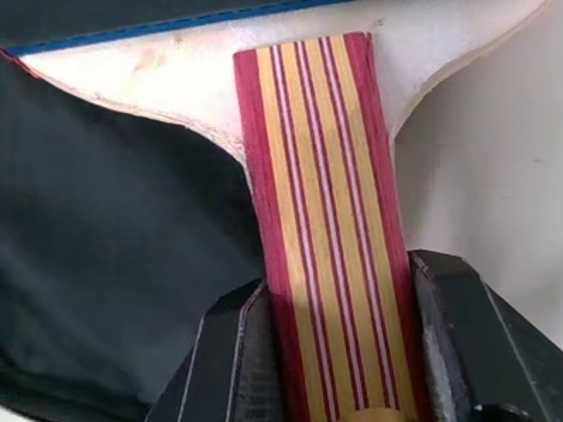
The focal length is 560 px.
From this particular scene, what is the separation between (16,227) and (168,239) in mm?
41

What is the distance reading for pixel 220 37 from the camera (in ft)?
0.340

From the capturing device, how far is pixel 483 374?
6.3cm

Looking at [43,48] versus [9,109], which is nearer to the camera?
[43,48]

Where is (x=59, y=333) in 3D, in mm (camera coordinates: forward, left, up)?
(137, 55, -31)

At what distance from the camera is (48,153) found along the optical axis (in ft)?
0.465

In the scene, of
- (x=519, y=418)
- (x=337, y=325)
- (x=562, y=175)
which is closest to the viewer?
(x=519, y=418)

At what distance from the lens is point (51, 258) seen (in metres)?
0.139

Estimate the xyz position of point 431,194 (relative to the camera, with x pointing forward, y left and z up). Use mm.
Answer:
(135, -36, 4)

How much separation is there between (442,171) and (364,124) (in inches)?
1.87

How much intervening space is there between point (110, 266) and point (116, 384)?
2.9 cm

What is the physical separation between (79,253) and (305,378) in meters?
0.077

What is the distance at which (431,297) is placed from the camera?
0.080 m

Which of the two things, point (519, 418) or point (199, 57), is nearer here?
point (519, 418)

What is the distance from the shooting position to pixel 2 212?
143 millimetres

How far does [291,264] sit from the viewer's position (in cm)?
9.0

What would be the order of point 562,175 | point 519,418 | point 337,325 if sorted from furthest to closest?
point 562,175 → point 337,325 → point 519,418

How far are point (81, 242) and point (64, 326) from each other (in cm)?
2.2

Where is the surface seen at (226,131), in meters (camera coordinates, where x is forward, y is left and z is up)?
(0.103, 0.010, 0.014)

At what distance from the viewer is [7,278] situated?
0.141 metres

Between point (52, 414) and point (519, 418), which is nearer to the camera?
point (519, 418)

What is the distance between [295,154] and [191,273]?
51 millimetres

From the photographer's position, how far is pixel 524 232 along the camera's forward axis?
13.2 centimetres
